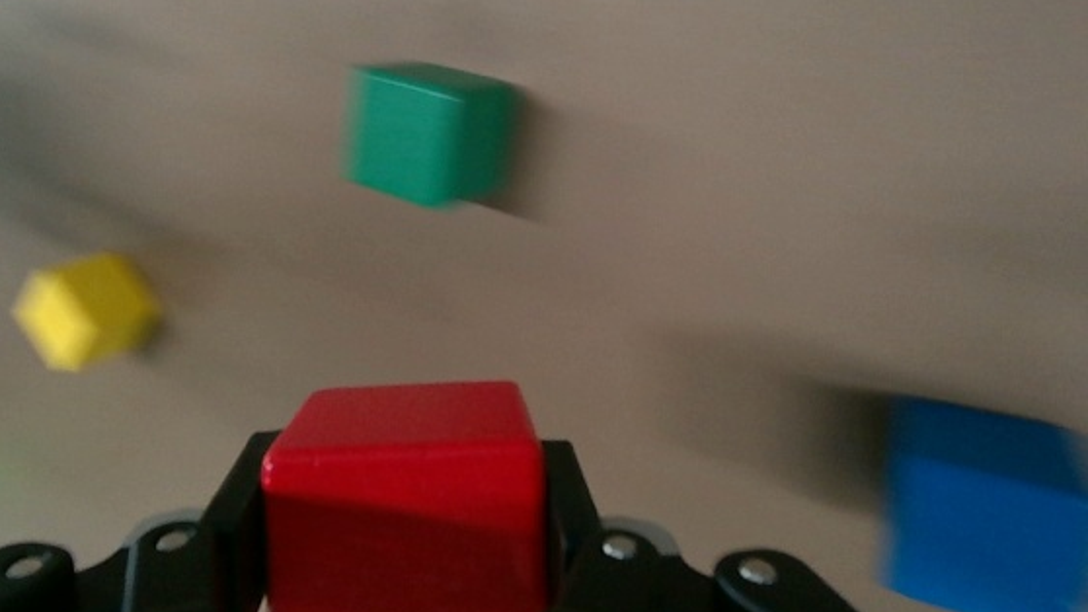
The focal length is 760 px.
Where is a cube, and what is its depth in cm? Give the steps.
Position in the image: (88, 308)
Edges: (68, 263), (104, 356)
Apparent size = sqrt((104 - 68)**2 + (356 - 263)**2) = 100 px
Physical size ~ 6.1 cm
Distance from the camera = focal length * physical size / apparent size = 760 * 6.1 / 100 = 46.4 cm
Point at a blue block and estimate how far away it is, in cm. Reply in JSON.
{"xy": [985, 488], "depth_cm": 22.1}
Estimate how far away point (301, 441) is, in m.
0.137
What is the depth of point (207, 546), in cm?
11.6
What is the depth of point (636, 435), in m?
0.325
